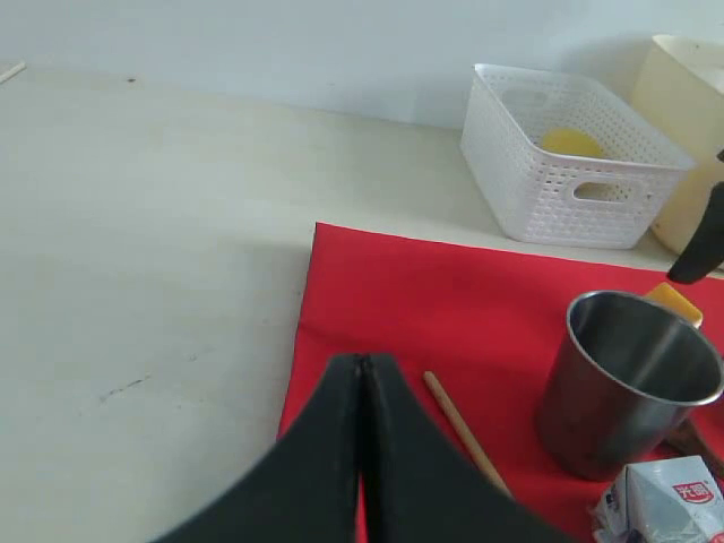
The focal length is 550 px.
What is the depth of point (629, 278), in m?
0.44
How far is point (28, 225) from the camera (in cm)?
41.4
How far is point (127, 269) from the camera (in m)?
0.39
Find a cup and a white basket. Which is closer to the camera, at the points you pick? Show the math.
Cup: at (635, 367), depth ≈ 31.9 cm
White basket: at (546, 197), depth ≈ 45.9 cm
Depths: 31.9 < 45.9
Closer: cup
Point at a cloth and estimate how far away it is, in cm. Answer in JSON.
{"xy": [466, 313], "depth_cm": 38.8}
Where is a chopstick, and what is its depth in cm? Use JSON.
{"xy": [438, 393], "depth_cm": 33.0}
